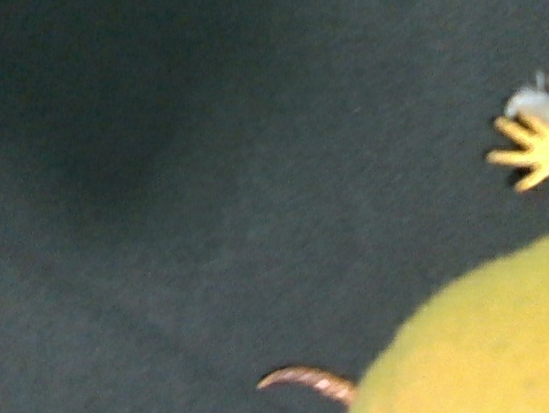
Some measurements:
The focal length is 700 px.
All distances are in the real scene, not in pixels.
The vector from the spot at pixel (303,62) to the spot at pixel (355,374) has a length of 10.1 cm.
In this image, the depth of the spot at pixel (422,268) is roughly 22.4 cm.
The range from the camera to the spot at pixel (277,307) is 22.4 cm.
Looking through the camera, the spot at pixel (355,374) is about 22.4 cm away.
